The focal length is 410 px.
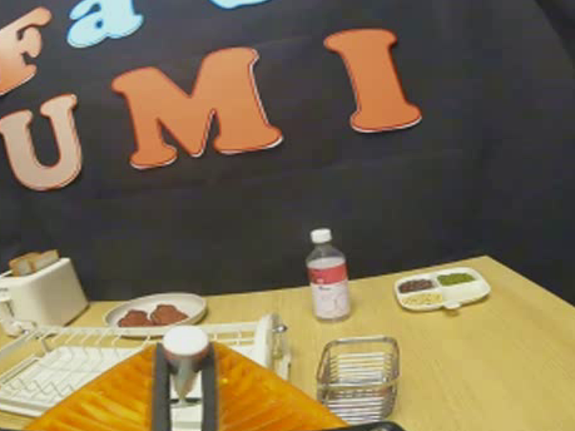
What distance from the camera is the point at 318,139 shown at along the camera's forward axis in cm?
88.1

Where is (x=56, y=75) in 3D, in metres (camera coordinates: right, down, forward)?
(-0.604, -0.445, 0.926)

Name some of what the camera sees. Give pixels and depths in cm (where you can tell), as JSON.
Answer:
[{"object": "spoon", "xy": [184, 350]}, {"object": "orange plate", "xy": [112, 402], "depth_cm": 9.2}]

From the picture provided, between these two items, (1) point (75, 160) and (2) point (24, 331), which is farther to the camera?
(1) point (75, 160)

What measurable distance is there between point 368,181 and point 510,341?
0.50 metres

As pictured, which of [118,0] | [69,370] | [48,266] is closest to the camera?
[69,370]

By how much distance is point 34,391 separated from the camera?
0.46m

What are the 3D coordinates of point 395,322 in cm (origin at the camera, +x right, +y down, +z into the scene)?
(17.5, 18.6, 60.6)

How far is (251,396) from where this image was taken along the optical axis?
0.341 ft

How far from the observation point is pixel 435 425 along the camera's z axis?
0.36 metres

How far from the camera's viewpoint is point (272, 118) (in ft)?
2.90

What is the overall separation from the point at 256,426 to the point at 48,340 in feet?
2.41

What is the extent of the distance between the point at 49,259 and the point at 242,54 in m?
0.67

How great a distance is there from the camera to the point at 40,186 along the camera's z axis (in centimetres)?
97.4

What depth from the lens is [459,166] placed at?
0.86m

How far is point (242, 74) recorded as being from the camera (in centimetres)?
87.9

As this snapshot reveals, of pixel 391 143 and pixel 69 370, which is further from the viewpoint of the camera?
pixel 391 143

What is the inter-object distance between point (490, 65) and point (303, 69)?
45.7 centimetres
